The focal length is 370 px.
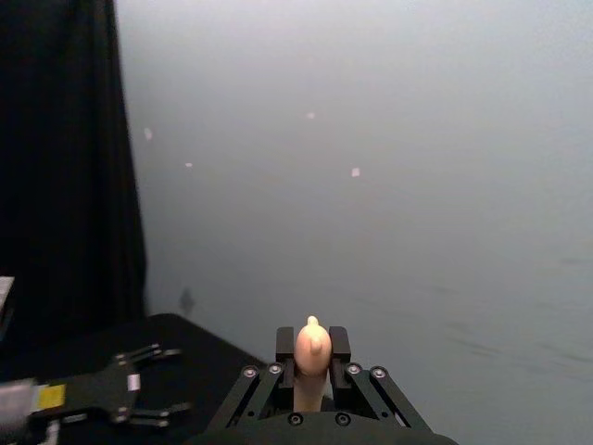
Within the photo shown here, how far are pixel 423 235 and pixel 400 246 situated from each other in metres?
0.035

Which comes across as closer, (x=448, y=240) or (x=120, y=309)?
(x=448, y=240)

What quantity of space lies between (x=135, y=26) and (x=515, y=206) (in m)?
0.914

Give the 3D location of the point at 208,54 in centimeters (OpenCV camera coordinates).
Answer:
(-16.3, -32.0, 69.0)

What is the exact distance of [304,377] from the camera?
0.486 ft

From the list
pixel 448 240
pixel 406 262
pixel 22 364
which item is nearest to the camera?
pixel 448 240

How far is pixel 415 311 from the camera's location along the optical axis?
0.466 m

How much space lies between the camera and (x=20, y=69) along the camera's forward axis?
2.735 feet

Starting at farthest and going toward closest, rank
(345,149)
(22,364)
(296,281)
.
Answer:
1. (22,364)
2. (296,281)
3. (345,149)

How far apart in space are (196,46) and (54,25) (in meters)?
0.431

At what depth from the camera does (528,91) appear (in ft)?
1.152

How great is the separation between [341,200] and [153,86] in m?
0.592

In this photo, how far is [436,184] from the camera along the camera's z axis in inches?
16.78

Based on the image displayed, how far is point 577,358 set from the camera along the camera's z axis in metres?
0.353

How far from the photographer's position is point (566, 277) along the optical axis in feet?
1.149

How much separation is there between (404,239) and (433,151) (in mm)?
114

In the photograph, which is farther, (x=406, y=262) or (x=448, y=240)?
(x=406, y=262)

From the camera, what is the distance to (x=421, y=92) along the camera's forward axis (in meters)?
0.424

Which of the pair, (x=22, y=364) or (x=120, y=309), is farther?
(x=120, y=309)

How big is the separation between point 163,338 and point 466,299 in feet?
2.067

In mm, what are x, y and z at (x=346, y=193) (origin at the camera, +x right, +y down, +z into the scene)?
(73, -42, 517)

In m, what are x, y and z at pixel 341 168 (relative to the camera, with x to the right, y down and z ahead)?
(0.066, -0.077, 0.517)

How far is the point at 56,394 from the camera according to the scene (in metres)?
0.367
